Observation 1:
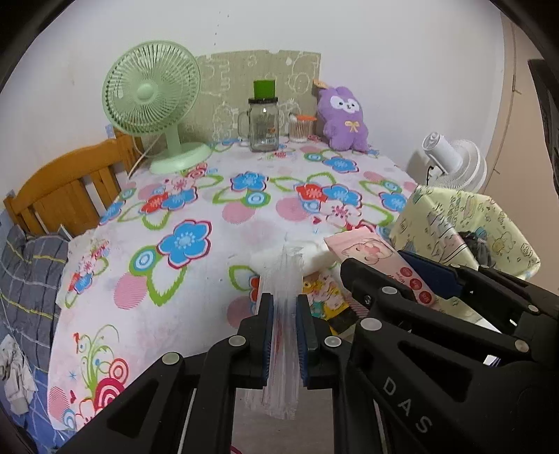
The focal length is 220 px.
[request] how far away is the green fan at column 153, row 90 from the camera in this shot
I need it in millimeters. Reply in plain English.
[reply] Maybe 270mm.
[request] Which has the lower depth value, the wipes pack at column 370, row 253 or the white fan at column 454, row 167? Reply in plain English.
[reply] It looks like the wipes pack is nearer.
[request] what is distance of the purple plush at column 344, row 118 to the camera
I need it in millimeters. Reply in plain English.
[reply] Looks like 490mm.
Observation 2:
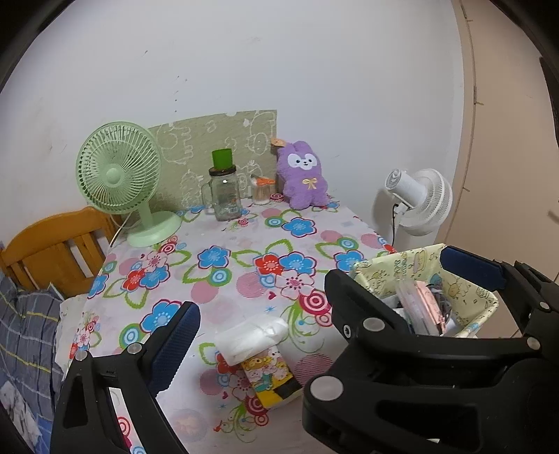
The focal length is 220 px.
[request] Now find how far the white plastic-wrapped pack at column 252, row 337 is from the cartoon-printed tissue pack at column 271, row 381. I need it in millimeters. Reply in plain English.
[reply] ~57mm
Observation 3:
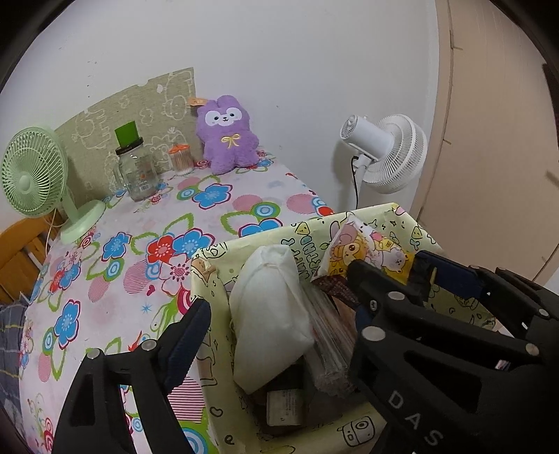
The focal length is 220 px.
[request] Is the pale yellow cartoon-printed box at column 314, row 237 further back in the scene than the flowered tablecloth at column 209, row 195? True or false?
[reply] False
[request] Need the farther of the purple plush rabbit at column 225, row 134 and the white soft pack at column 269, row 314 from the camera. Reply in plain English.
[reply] The purple plush rabbit sits farther back.
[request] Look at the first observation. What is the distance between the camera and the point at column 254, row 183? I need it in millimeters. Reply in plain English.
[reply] Estimated at 393mm.
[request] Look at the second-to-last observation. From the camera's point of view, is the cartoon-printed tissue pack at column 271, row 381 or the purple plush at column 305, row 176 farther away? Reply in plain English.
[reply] The purple plush is further away.
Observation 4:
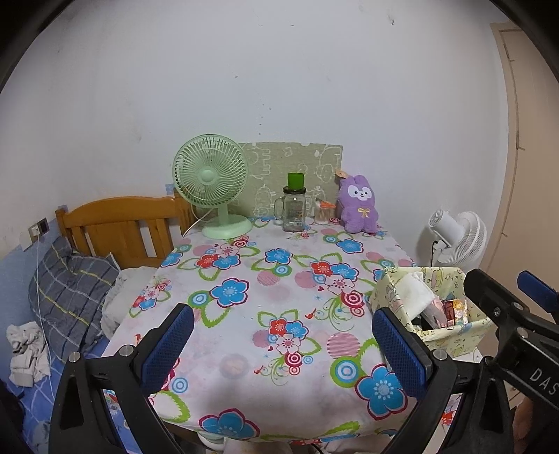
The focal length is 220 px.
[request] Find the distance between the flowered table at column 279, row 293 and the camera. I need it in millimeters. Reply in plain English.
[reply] Close to 441mm.
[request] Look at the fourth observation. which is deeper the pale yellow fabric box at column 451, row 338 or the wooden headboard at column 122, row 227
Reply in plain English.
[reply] The wooden headboard lies farther out.
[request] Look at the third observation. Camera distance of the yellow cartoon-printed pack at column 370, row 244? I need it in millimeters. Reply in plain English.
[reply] Approximately 126mm.
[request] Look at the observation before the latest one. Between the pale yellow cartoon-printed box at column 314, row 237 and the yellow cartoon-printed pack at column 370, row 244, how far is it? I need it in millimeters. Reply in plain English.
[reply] About 60mm apart.
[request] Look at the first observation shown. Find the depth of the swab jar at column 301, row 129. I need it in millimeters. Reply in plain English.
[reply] The camera is 538mm from the swab jar at column 301, row 129.
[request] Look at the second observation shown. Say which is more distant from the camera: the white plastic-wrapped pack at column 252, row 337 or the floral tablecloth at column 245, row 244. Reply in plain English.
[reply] Looks like the floral tablecloth.
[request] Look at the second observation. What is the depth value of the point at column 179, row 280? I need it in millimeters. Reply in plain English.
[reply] 382mm.
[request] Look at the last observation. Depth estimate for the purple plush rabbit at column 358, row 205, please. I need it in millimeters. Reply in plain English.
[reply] Around 687mm.
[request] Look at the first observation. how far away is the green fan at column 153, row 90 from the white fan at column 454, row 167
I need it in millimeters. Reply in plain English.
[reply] It's about 928mm.
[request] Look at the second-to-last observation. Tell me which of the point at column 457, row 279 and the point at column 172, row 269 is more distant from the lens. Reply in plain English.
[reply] the point at column 172, row 269
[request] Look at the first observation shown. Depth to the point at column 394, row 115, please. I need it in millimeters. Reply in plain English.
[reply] About 604mm.
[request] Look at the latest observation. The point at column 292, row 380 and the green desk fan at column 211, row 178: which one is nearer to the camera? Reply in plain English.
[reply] Should be the point at column 292, row 380.
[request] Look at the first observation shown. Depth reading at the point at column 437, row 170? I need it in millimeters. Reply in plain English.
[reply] Approximately 616mm.
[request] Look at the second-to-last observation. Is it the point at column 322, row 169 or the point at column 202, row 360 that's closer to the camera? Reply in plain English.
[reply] Should be the point at column 202, row 360.
